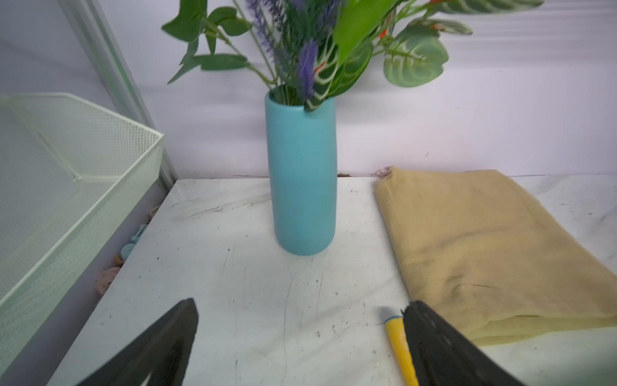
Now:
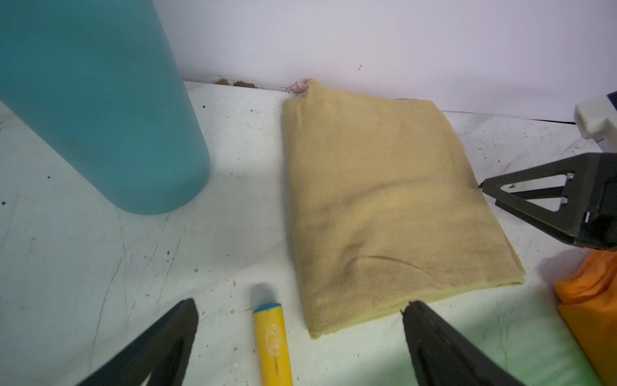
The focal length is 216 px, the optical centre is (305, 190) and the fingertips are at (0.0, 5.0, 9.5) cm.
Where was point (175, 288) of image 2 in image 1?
[325, 304]
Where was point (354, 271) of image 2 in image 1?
[460, 293]
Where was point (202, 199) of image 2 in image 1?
[331, 248]
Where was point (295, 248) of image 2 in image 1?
[405, 280]
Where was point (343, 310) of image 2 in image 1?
[459, 320]
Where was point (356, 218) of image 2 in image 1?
[451, 257]
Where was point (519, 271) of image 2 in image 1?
out of view
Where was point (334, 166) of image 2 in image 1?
[423, 221]
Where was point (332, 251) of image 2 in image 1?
[437, 280]
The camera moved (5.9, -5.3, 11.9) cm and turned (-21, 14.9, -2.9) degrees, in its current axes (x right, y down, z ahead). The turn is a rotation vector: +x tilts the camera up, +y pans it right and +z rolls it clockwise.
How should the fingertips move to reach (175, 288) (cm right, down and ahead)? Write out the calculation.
In image 1: (325, 304)
Lens distortion: small
Corrected for the turn = (325, 304) rotated by (21, -14.9, 2.9) degrees = (265, 216)
Disparity in x = 265 - 175 = 90 px
Pixels from centre = 265 - 305 = -40 px
Depth = (focal length * move right - pixels from centre * move ahead) / disparity = (216 * 5.9 - (-40) * 11.9) / 90 = (1274.4 - (-476)) / 90 = 1750.4 / 90 = 19.4 cm
Right of the camera: about -11.7 cm
Down from the camera: about 8.3 cm
From the fingertips = (right, down, depth) - fingertips = (-11.7, 8.3, 19.4) - (0.0, 5.0, 9.5) = (-11.7, 3.3, 9.9) cm
Between the fingers? no
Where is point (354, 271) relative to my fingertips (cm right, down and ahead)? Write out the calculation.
In image 1: (460, 293)
Lens distortion: small
Corrected for the turn = (460, 293) rotated by (21, -14.9, 2.9) degrees = (375, 205)
Disparity in y = 205 - 271 = -66 px
Pixels from centre = 205 - 190 = 15 px
Depth = (focal length * move down - pixels from centre * move ahead) / disparity = (216 * (-5.3) - 15 * 11.9) / (-66) = (-1144.8 - 178.5) / (-66) = -1323.3 / (-66) = 20.1 cm
Right of the camera: about 4.5 cm
Down from the camera: about 7.0 cm
From the fingertips = (right, down, depth) - fingertips = (4.5, 7.0, 20.1) - (0.0, 5.0, 9.5) = (4.5, 2.0, 10.6) cm
Between the fingers? no
